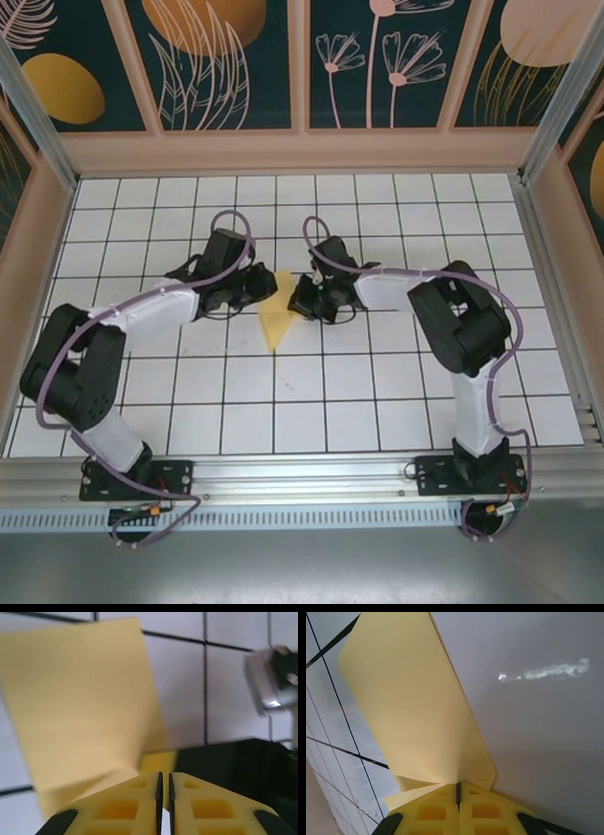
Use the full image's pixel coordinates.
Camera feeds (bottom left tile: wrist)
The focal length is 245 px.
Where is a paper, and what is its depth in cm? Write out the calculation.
Location: (78, 704)
Opposite edges: (13, 728), (153, 686)
Size in pixels = sqrt((153 - 13)^2 + (728 - 686)^2) = 146 px
Actual size: about 9.5 cm
Depth = focal length * actual size / size in pixels = 245 * 9.5 / 146 = 15.9 cm
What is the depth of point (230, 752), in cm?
14.0
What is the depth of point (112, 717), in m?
0.167
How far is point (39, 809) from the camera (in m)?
0.141
